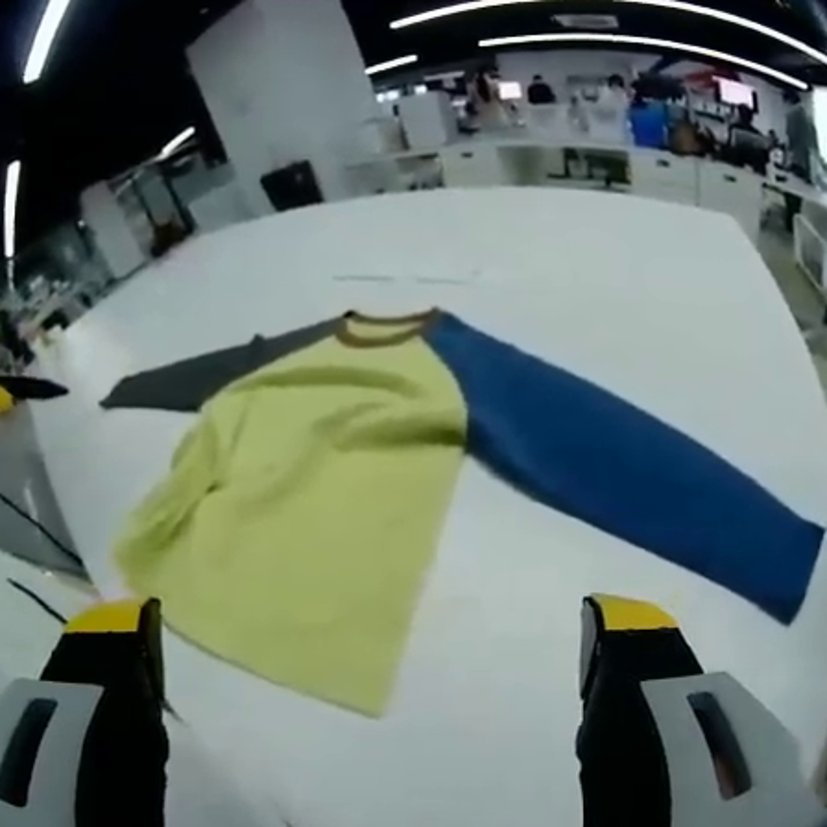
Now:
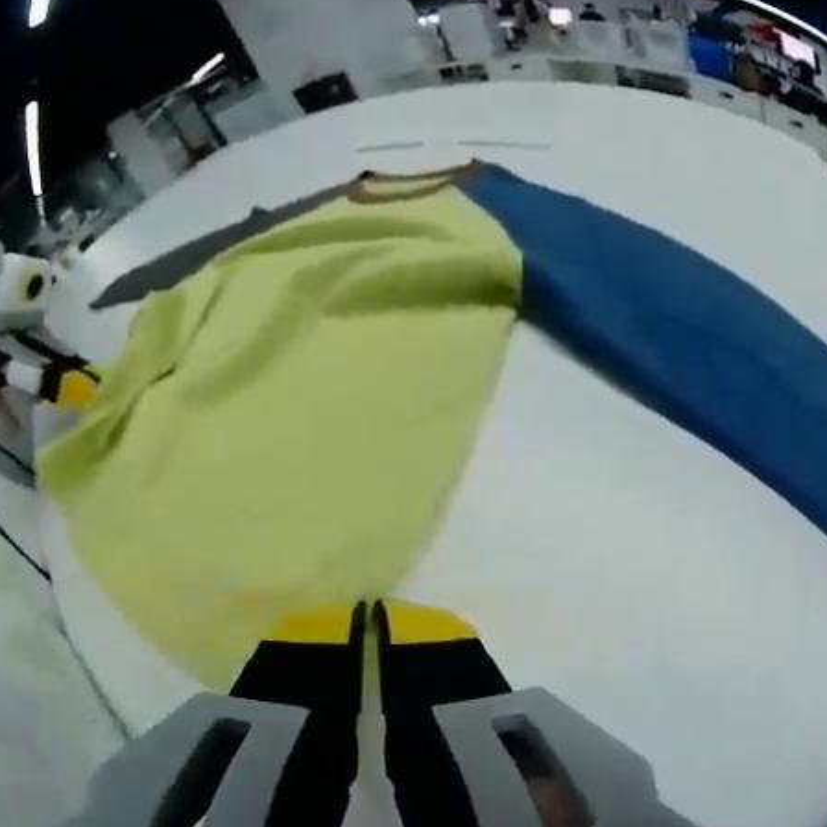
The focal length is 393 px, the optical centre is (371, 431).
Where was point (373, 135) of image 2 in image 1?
[345, 257]
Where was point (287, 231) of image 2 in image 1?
[292, 370]
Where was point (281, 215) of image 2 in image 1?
[281, 345]
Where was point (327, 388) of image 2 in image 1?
[347, 505]
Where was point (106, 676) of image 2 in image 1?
[200, 707]
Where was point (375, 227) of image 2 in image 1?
[362, 377]
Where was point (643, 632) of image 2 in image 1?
[542, 626]
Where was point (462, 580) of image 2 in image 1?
[440, 609]
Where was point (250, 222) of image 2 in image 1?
[253, 348]
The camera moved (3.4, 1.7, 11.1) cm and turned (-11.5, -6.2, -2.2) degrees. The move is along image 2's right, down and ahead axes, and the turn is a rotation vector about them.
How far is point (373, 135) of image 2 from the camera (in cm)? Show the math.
Match in image 1: (345, 257)
Lens distortion: too large to triangulate
Depth: about 50.2 cm
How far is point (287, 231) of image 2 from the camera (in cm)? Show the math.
Match in image 1: (292, 370)
Lens distortion: too large to triangulate
Depth: about 30.3 cm
